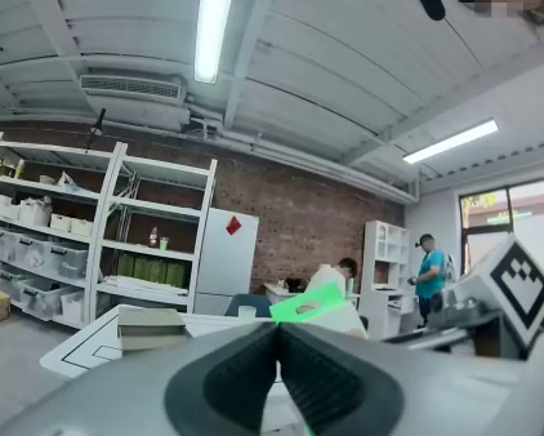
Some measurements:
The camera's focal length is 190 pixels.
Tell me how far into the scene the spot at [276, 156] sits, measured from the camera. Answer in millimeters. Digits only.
2590

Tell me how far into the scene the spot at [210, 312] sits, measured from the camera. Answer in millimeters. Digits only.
1730

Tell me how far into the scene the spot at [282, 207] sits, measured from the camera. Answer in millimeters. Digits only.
2804

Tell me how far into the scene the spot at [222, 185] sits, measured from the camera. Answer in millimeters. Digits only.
2558

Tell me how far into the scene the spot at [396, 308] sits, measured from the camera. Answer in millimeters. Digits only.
2255

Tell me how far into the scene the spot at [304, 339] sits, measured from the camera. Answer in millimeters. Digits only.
81

